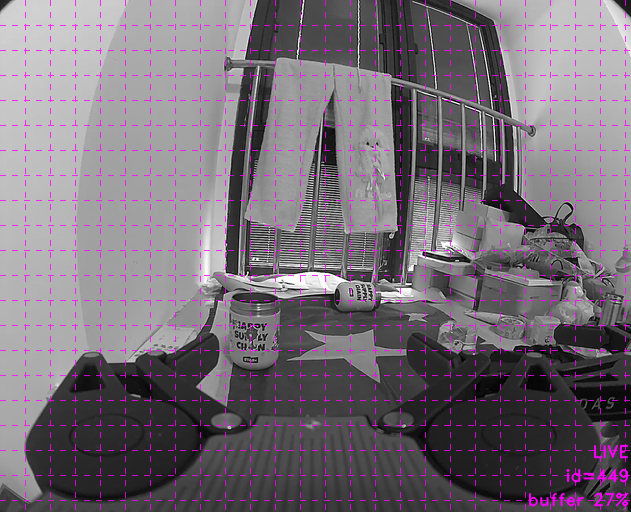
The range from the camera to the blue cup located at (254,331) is 43cm.
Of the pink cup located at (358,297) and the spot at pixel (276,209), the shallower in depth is the pink cup located at (358,297).
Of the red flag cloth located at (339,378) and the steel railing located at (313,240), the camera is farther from the steel railing.
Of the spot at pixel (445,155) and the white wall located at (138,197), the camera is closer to the white wall located at (138,197).
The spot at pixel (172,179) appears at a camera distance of 61cm.
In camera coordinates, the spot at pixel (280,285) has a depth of 95cm.
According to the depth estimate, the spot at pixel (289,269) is 121cm from the camera.
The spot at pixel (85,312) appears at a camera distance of 28cm.
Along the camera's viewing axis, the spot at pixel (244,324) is 43cm out.
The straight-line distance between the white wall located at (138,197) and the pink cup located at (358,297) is 60cm.
